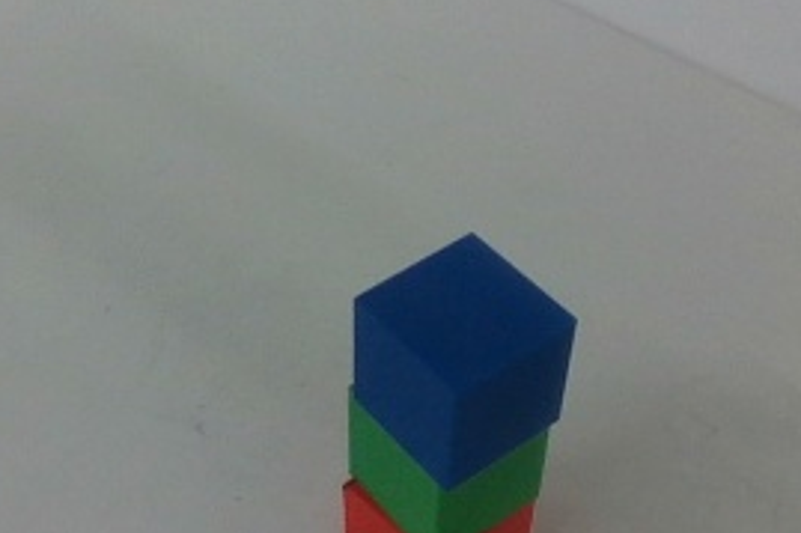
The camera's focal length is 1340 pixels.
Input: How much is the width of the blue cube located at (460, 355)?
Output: 6.7 cm
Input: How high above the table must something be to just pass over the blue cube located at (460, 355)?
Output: 14.7 cm
